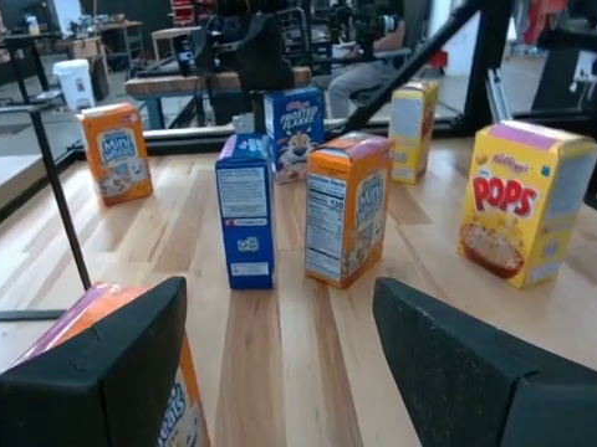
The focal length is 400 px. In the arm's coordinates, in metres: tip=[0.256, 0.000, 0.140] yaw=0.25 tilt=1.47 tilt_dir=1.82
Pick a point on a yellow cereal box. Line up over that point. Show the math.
Yellow cereal box: at (535, 160)
Going straight down, the gripper lands: below the picture
Error right in the picture: about 0.205 m
Error up in the picture: about 0.204 m
Picture right, in the arm's axes = (cos(yaw), sin(yaw)) = (cos(0.25), sin(0.25)) = (0.969, 0.247)
Picture up, in the arm's axes = (-sin(yaw), cos(yaw)) = (-0.247, 0.969)
Move = error right * picture right + error up * picture up = 0.205 * (0.969, 0.247) + 0.204 * (-0.247, 0.969) = (0.148, 0.248) m
New position = tip + move = (0.256, 0.000) + (0.148, 0.248) = (0.404, 0.248) m
Distance to move = sqrt(0.148^2 + 0.248^2) = 0.289 m
Already lined up (within 0.02 m)? 0.289 >= 0.02, so no
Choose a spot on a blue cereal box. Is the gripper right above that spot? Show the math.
Blue cereal box: at (244, 173)
Going straight down, the gripper lands: below the picture
Error right in the picture: about -0.016 m
Error up in the picture: about 0.213 m
Picture right, in the arm's axes = (cos(yaw), sin(yaw)) = (cos(0.25), sin(0.25)) = (0.969, 0.247)
Picture up, in the arm's axes = (-sin(yaw), cos(yaw)) = (-0.247, 0.969)
Move = error right * picture right + error up * picture up = -0.016 * (0.969, 0.247) + 0.213 * (-0.247, 0.969) = (-0.068, 0.202) m
New position = tip + move = (0.256, 0.000) + (-0.068, 0.202) = (0.188, 0.202) m
Distance to move = sqrt((-0.068)^2 + 0.202^2) = 0.213 m
Lined up (within 0.02 m)? 0.213 >= 0.02, so no
